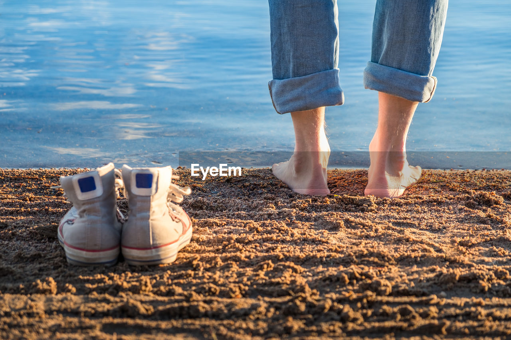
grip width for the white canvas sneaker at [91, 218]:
0.10m
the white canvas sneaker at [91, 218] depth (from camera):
1.16m
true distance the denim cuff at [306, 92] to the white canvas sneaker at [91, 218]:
0.52m
